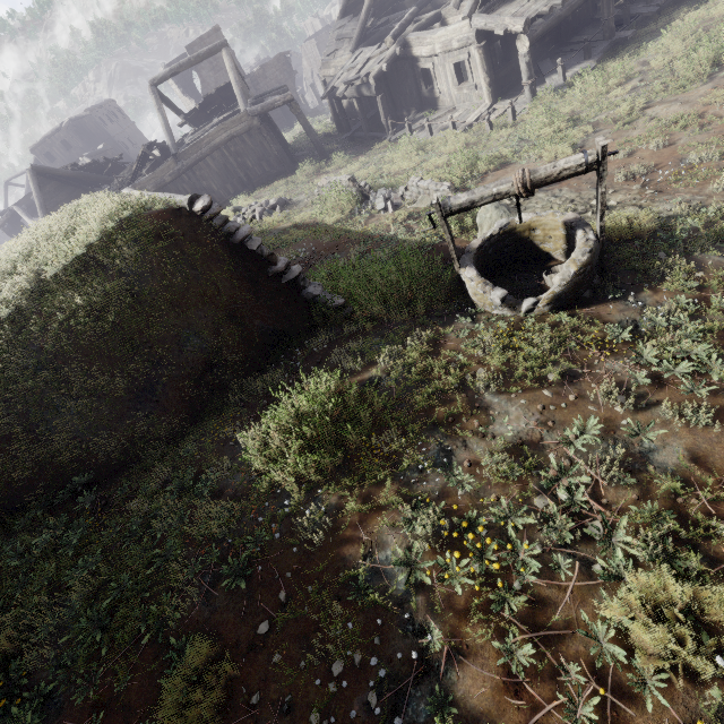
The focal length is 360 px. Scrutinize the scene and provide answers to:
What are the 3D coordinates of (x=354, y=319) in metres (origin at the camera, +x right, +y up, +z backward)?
(-0.14, 0.78, -6.66)

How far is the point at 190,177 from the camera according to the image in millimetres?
19969

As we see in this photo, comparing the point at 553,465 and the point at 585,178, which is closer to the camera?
the point at 553,465

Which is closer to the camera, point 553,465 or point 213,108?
point 553,465

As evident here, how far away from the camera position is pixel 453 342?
5609 millimetres

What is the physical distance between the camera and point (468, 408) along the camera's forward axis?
459 cm

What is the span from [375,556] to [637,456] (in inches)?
109

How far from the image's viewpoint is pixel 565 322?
509cm

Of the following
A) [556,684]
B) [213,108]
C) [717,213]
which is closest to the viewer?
[556,684]

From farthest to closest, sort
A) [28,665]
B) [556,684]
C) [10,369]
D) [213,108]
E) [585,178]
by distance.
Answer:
[213,108], [585,178], [10,369], [28,665], [556,684]

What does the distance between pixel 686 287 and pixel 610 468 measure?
10.0ft

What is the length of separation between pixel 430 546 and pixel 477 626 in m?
0.70

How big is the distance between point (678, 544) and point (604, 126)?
12140 millimetres

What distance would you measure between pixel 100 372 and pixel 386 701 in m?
5.54

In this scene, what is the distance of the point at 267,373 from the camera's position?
244 inches

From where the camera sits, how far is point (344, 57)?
21.7m

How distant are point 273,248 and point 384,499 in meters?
9.44

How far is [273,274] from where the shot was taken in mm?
6379

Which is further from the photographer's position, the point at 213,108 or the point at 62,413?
the point at 213,108

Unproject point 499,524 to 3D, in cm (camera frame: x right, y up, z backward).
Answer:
(133, -157, -350)

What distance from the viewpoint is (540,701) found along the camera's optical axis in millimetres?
2533

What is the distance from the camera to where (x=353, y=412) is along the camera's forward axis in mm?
5105

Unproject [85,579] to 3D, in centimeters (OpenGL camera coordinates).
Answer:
(-310, -244, -405)
